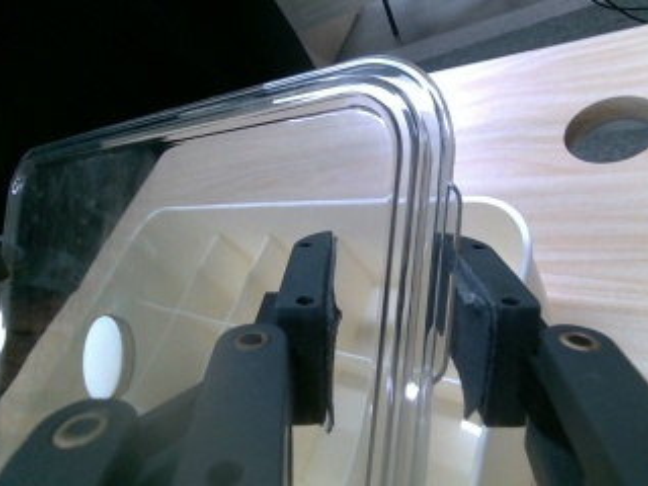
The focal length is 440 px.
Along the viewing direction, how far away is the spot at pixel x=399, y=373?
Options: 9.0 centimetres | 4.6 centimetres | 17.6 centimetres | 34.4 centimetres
9.0 centimetres
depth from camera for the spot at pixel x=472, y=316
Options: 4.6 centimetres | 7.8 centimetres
7.8 centimetres
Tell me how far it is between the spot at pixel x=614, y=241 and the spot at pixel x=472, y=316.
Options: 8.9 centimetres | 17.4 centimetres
17.4 centimetres
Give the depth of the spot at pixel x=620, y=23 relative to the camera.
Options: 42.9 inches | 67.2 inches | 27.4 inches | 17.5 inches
42.9 inches
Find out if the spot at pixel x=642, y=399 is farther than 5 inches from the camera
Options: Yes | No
No
